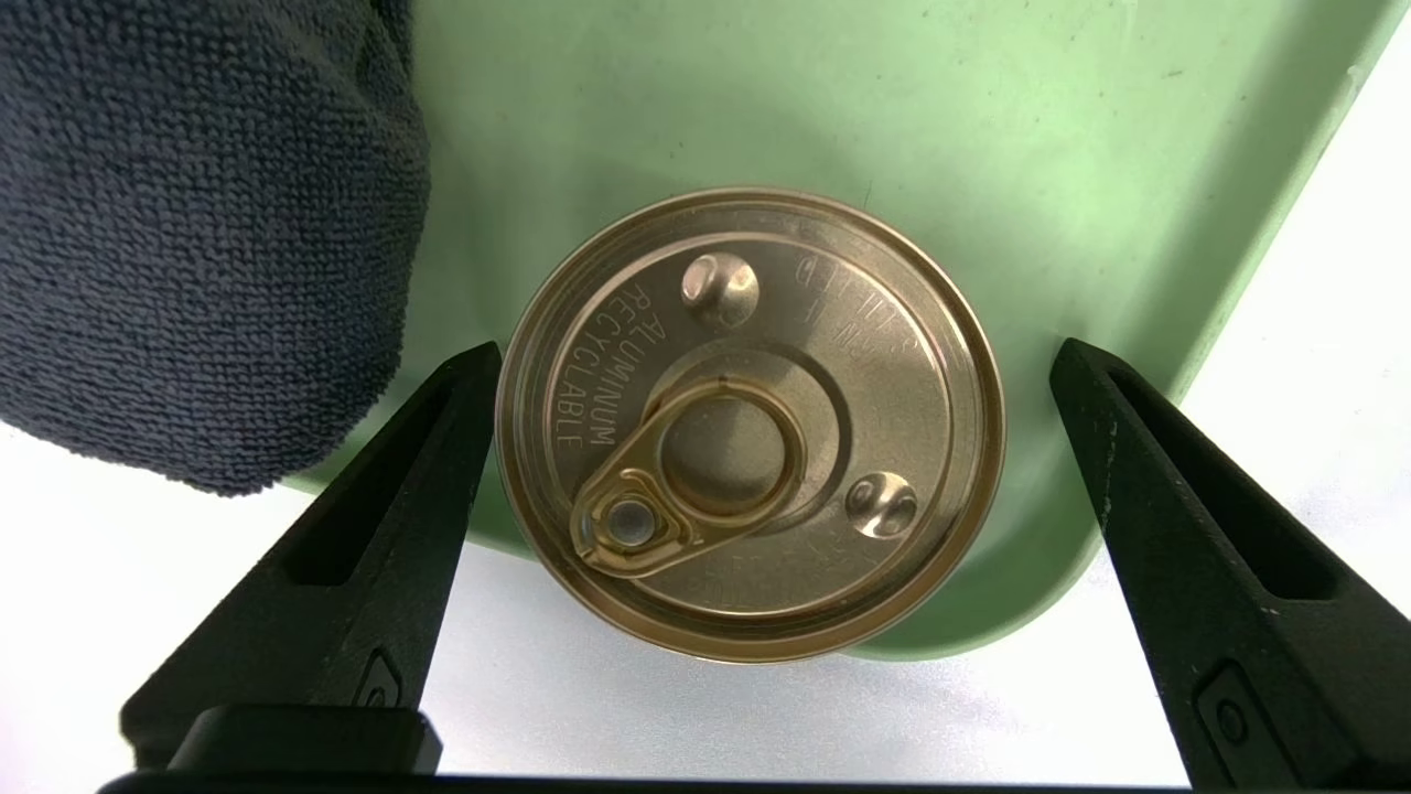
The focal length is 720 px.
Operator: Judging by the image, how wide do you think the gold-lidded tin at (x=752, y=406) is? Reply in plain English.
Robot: I'd estimate 7.5cm.
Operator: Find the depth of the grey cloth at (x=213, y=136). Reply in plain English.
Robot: I'd say 7.7cm.
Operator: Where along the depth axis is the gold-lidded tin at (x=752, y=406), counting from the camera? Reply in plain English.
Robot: It's 10.3cm away.
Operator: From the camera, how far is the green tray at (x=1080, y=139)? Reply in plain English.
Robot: Somewhere near 11.8cm.
